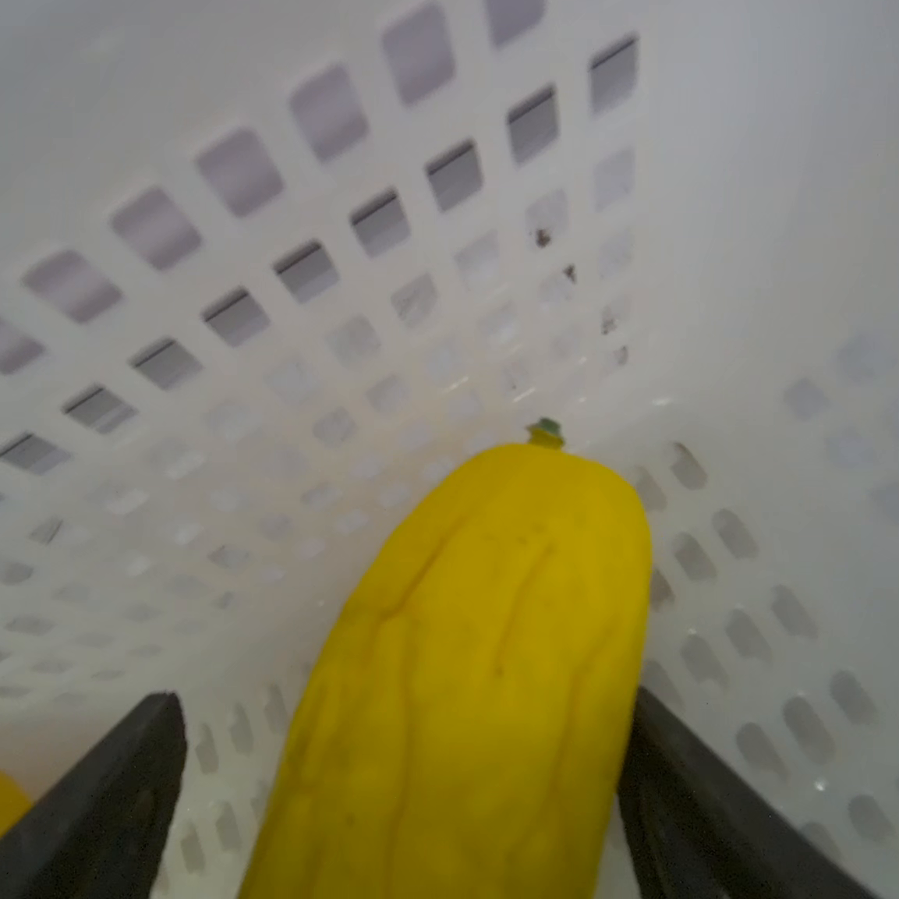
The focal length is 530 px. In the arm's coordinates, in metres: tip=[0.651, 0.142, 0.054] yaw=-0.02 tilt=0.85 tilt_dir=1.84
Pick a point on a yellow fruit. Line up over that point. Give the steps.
Yellow fruit: at (458, 728)
Going straight down, the gripper lands at: (384, 716)
Error right in the picture: about 0.018 m
Error up in the picture: about 0.002 m
Picture right, in the arm's axes = (cos(yaw), sin(yaw)) = (cos(-0.02), sin(-0.02)) = (1.000, -0.020)
Picture up, in the arm's axes = (-sin(yaw), cos(yaw)) = (0.020, 1.000)
Move = error right * picture right + error up * picture up = 0.018 * (1.000, -0.020) + 0.002 * (0.020, 1.000) = (0.018, 0.002) m
New position = tip + move = (0.651, 0.142) + (0.018, 0.002) = (0.669, 0.144) m
Length of the move = sqrt(0.018^2 + 0.002^2) = 0.018 m
Lined up already (within 0.02 m)? 0.018 < 0.02, so yes
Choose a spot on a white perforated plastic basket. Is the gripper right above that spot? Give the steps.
White perforated plastic basket: at (126, 260)
Going straight down, the gripper lands at: (384, 716)
Error right in the picture: about -0.012 m
Error up in the picture: about 0.052 m
Picture right, in the arm's axes = (cos(yaw), sin(yaw)) = (cos(-0.02), sin(-0.02)) = (1.000, -0.020)
Picture up, in the arm's axes = (-sin(yaw), cos(yaw)) = (0.020, 1.000)
Move = error right * picture right + error up * picture up = -0.012 * (1.000, -0.020) + 0.052 * (0.020, 1.000) = (-0.011, 0.052) m
New position = tip + move = (0.651, 0.142) + (-0.011, 0.052) = (0.640, 0.194) m
Length of the move = sqrt((-0.011)^2 + 0.052^2) = 0.053 m
Lined up (within 0.02 m)? 0.053 >= 0.02, so no
